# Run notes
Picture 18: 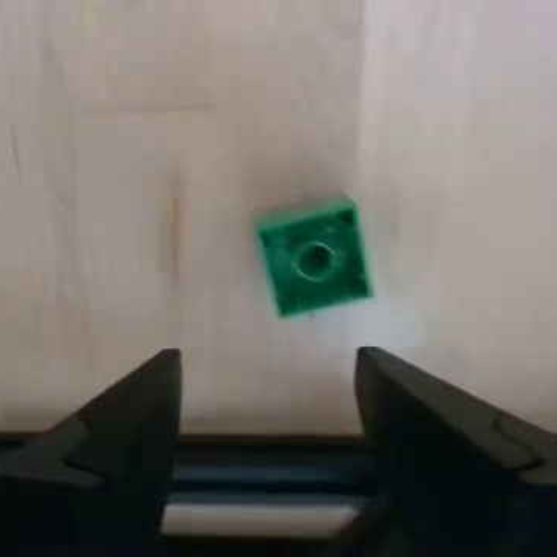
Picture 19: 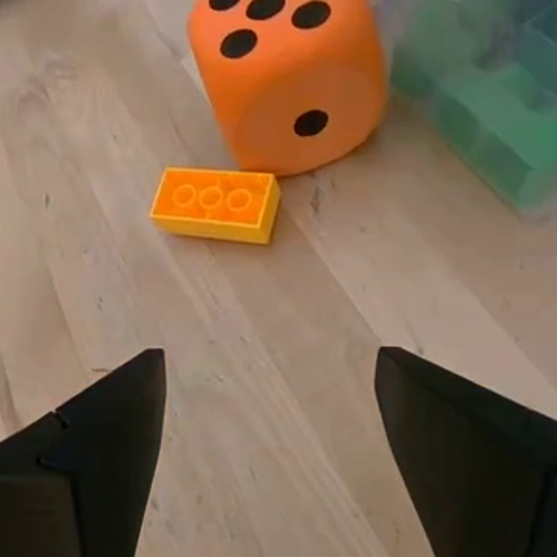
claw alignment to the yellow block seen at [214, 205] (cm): 1.3 to the left, 0.1 up
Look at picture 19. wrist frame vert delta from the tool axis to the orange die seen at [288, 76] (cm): 6.3 up
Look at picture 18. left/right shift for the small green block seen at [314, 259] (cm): 1.9 to the right
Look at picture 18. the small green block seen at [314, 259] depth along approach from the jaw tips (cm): 5.3
